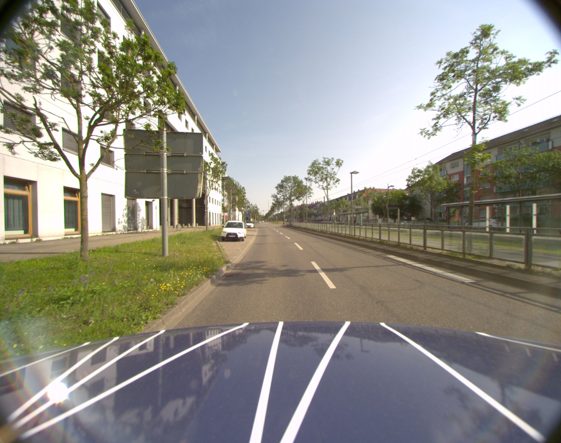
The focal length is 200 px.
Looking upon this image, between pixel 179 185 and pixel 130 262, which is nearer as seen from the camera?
pixel 130 262

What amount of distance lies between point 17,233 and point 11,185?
7.79 feet

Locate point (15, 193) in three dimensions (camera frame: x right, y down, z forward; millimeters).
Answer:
(-13019, -1466, 9624)

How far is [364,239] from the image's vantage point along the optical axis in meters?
12.2

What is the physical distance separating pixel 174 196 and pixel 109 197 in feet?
40.8

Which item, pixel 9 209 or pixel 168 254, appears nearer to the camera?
pixel 168 254

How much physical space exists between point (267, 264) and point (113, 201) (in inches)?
603

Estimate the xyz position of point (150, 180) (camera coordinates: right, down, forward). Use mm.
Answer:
(-4838, -1585, 7286)

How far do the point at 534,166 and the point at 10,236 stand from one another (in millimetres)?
45084

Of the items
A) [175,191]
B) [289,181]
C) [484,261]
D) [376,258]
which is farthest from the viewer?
[289,181]

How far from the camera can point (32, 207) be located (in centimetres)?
1023

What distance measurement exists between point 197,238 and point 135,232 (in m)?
8.59

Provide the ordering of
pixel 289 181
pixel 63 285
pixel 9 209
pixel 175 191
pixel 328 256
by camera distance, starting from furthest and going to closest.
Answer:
pixel 289 181
pixel 9 209
pixel 328 256
pixel 175 191
pixel 63 285

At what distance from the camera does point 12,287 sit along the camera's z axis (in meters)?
3.99

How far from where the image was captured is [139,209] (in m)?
18.7

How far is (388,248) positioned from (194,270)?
26.8 ft

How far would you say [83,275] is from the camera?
4.83m

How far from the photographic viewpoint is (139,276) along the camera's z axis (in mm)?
4984

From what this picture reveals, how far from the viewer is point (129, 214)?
59.7 ft

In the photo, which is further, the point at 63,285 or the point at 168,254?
the point at 168,254

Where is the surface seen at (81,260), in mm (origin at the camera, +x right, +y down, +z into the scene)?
(-5589, 1017, 5514)

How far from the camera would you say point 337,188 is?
20715 millimetres

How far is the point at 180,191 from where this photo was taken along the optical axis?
24.3 ft
